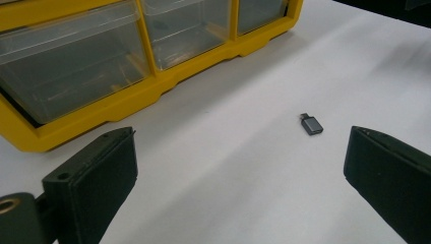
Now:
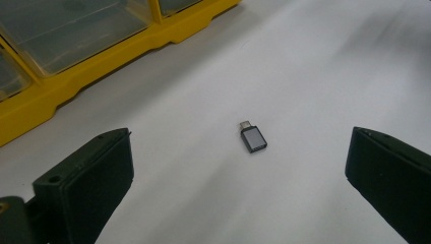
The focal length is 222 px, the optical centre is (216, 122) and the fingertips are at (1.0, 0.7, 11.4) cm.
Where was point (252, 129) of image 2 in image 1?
[311, 118]
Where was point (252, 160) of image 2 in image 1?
[311, 139]
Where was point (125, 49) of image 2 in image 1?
[209, 57]
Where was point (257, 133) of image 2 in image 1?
[315, 121]
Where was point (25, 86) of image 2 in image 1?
[145, 77]
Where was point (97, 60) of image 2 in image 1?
[191, 63]
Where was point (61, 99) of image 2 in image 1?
[166, 88]
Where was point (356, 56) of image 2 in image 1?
[389, 74]
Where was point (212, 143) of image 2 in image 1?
[280, 127]
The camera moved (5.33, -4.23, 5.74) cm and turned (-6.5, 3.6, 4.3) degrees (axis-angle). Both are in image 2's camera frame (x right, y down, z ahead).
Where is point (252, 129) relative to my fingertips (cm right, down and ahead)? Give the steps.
In image 1: (311, 118)
Lens distortion: small
With the camera's turn undone = (311, 118) rotated by (6.5, -3.6, -4.3) degrees = (294, 87)
Disparity in x = 294 − 252 = 42 px
Pixels from centre = 294 − 216 = 78 px
Depth = (focal length × move right − pixels from centre × move ahead) / disparity = (222 × 5.33 − 78 × 5.74) / 42 = (1183.26 − 447.72) / 42 = 735.54 / 42 = 17.5 cm
Right of the camera = (x − centre x) × depth / focal length = (252 − 216) × 17.5 / 222 = 2.8 cm
Down from the camera = (y − centre y) × depth / focal length = (129 − 122) × 17.5 / 222 = 0.6 cm
From the fingertips = (right, down, depth) − fingertips = (2.8, 0.6, 17.5) − (1.0, 0.7, 11.4) = (1.8, -0.1, 6.1) cm
Between the fingers? no
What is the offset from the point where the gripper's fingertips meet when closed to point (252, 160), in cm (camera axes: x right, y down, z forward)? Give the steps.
In image 1: (311, 139)
Lens distortion: small
With the camera's turn undone = (311, 139) rotated by (6.5, -3.6, -4.3) degrees = (295, 107)
Disparity in y = 107 − 160 = -53 px
Pixels from centre = 107 − 122 = -15 px
Depth = (focal length × move down − pixels from centre × move ahead) / disparity = (222 × (-4.23) − (-15) × 5.74) / (-53) = (-939.06 − (-86.1)) / (-53) = -852.96 / (-53) = 16.1 cm
Right of the camera = (x − centre x) × depth / focal length = (252 − 216) × 16.1 / 222 = 2.6 cm
Down from the camera = (y − centre y) × depth / focal length = (160 − 122) × 16.1 / 222 = 2.8 cm
From the fingertips = (right, down, depth) − fingertips = (2.6, 2.8, 16.1) − (1.0, 0.7, 11.4) = (1.6, 2.1, 4.7) cm
Between the fingers? no
